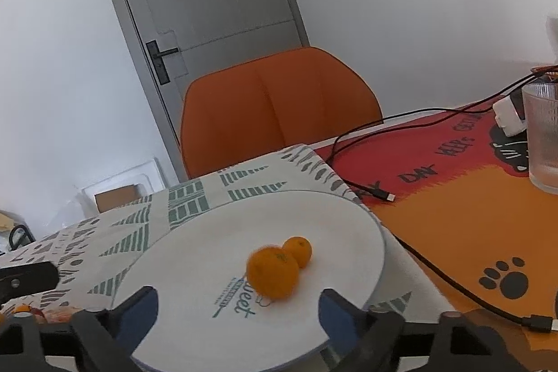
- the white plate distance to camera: 0.222 metres.
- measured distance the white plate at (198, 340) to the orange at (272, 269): 0.072 metres.
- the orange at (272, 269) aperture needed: 0.039 metres.
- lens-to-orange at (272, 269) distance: 0.228 metres.
